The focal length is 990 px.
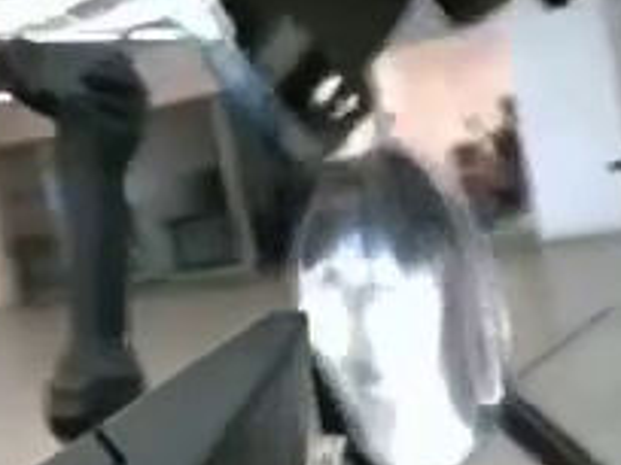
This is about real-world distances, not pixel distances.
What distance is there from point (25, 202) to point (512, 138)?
2.821 meters

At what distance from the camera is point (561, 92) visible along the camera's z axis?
5325 millimetres

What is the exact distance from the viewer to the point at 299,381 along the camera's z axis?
96 millimetres

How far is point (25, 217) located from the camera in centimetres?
579.1

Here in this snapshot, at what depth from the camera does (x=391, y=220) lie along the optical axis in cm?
15.3

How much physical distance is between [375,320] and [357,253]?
0.035 ft

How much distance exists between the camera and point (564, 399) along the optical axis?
3452 millimetres

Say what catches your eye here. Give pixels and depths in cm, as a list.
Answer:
- spoon (403, 332): 15.0 cm

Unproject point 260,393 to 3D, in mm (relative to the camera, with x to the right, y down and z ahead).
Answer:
(-4, 13, 84)

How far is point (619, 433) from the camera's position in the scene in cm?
299.5

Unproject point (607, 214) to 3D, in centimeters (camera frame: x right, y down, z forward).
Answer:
(162.9, -10.1, 525.4)

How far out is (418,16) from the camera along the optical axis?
0.748 feet

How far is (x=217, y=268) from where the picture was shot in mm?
6293
